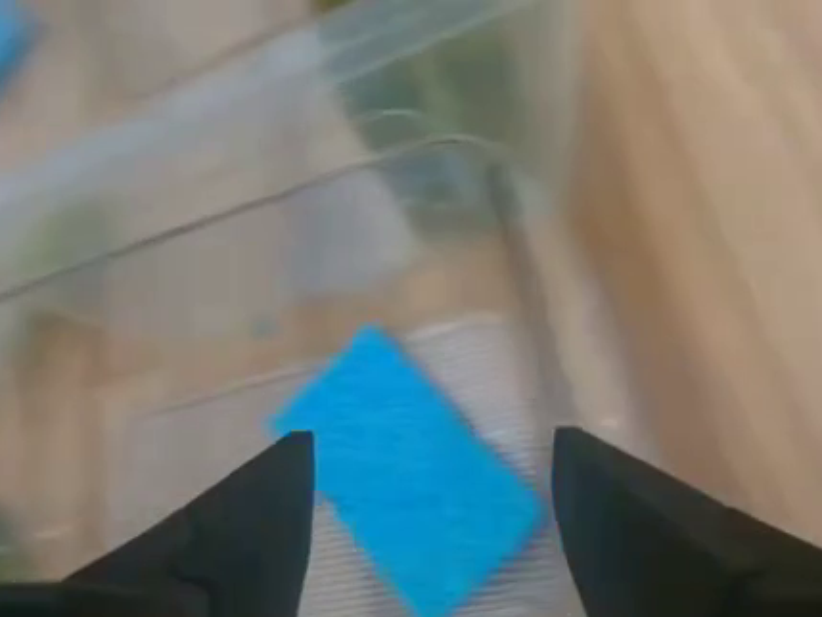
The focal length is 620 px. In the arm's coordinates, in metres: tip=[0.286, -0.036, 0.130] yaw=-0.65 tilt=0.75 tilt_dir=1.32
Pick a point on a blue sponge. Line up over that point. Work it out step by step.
Blue sponge: at (435, 506)
Where the gripper would land: (528, 503)
Error right in the image ≈ -0.033 m
Error up in the image ≈ 0.000 m
Image right, in the arm's axes = (cos(yaw), sin(yaw)) = (cos(-0.65), sin(-0.65)) = (0.796, -0.605)
Image up, in the arm's axes = (-sin(yaw), cos(yaw)) = (0.605, 0.796)
Move = error right × image right + error up × image up = -0.033 × (0.796, -0.605) + 0.000 × (0.605, 0.796) = (-0.026, 0.020) m
Goal = tip + move = (0.286, -0.036) + (-0.026, 0.020) = (0.260, -0.016) m
Distance to move = √((-0.026)² + 0.020²) = 0.033 m
Lined up already (within 0.02 m)? 0.033 ≥ 0.02, so no
